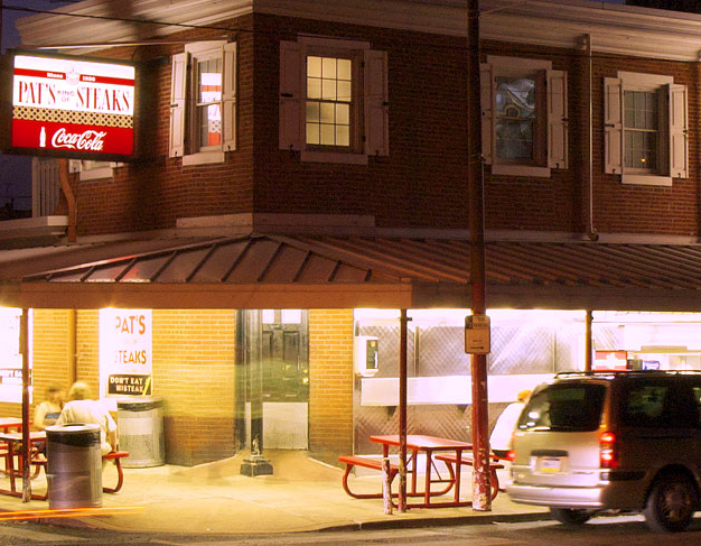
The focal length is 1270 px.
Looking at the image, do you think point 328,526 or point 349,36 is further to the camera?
point 349,36

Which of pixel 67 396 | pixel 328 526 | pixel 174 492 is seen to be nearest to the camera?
pixel 328 526

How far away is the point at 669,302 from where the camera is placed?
56.3ft

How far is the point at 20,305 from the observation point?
16152 millimetres

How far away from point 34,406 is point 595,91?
10523mm

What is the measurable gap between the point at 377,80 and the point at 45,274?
5644 millimetres

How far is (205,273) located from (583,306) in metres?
4.93

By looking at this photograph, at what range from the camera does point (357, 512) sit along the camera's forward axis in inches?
598

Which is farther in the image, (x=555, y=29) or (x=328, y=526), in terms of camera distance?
(x=555, y=29)

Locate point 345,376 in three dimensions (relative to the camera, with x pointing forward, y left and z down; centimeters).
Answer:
(1833, 7, 149)

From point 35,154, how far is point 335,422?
5.95m

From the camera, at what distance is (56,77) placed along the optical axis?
18939 millimetres

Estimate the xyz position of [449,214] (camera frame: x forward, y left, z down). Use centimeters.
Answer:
(1940, -152, -89)

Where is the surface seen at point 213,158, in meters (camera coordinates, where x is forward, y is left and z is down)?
(18.83, 2.02, -1.69)

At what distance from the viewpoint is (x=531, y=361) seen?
1925 centimetres

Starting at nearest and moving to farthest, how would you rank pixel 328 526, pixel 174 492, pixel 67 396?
pixel 328 526
pixel 174 492
pixel 67 396

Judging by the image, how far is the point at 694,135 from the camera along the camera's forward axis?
69.5 ft

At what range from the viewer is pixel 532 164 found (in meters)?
20.1

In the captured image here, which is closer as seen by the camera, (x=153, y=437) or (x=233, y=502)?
(x=233, y=502)

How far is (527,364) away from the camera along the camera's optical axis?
19.2 meters

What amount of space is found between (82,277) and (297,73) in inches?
172

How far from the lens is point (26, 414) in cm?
1597

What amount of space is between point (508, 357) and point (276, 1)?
627 cm
